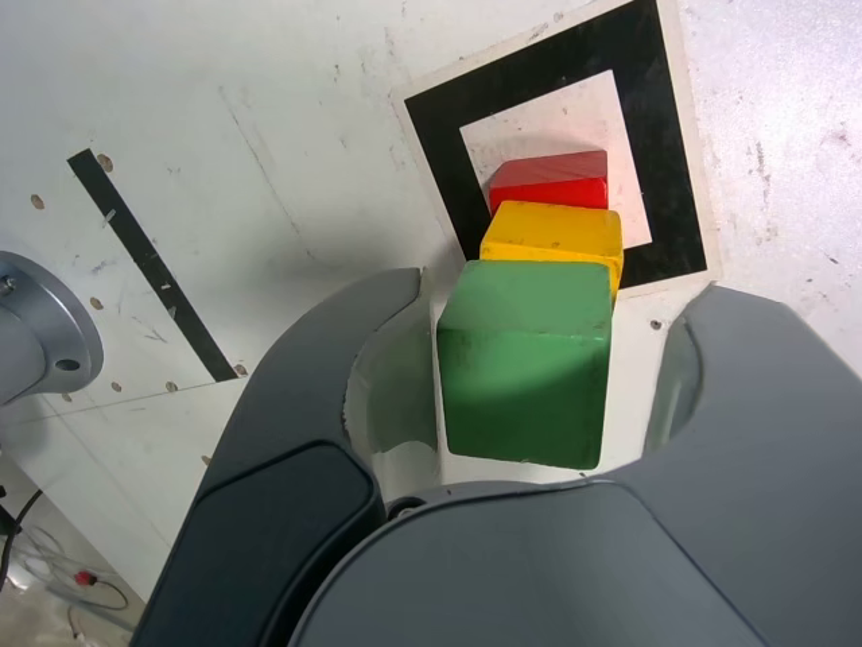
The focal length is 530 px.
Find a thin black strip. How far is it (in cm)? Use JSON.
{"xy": [100, 188], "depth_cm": 28.4}
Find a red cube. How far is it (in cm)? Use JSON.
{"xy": [573, 178], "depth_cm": 17.8}
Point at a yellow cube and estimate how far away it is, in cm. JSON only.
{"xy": [528, 229], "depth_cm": 16.2}
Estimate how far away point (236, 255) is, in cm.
28.2
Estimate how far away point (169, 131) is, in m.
0.255
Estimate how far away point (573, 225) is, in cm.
16.3
